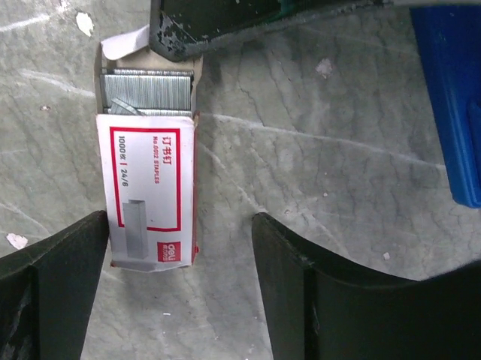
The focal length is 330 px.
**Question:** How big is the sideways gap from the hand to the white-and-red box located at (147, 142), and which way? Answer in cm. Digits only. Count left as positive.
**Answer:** +1

